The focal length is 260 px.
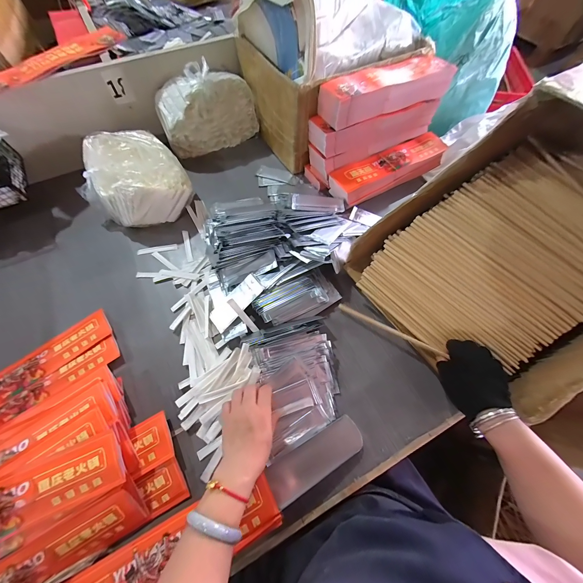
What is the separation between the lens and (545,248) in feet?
1.445

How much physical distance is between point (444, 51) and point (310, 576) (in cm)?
108.0

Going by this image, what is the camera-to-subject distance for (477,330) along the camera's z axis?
45.0cm

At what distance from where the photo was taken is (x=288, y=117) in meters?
0.595

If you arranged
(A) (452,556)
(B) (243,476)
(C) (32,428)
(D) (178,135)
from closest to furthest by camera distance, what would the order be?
(A) (452,556)
(B) (243,476)
(C) (32,428)
(D) (178,135)

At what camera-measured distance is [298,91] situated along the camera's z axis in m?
0.535

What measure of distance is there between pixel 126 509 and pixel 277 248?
1.566ft

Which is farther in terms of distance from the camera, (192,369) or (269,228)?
(269,228)

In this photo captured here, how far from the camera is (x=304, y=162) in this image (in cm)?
68.4

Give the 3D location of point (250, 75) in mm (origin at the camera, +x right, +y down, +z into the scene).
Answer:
(-103, -549, 647)

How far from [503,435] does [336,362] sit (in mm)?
251

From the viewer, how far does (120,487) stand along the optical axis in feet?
1.170

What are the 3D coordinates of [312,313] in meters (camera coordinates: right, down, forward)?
(0.044, 0.044, 0.523)

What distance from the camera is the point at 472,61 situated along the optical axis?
701 millimetres

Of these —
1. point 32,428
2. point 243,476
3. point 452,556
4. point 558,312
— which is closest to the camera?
point 452,556

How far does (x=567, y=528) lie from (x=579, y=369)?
0.665 feet

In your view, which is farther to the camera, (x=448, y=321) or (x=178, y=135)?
(x=178, y=135)

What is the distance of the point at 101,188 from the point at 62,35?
51.2 centimetres

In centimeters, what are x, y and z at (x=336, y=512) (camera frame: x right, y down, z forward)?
(6.9, 33.5, 38.7)

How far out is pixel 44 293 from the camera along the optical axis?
54.8cm

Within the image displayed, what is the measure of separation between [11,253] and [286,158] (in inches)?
27.51

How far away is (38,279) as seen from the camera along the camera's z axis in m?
0.560
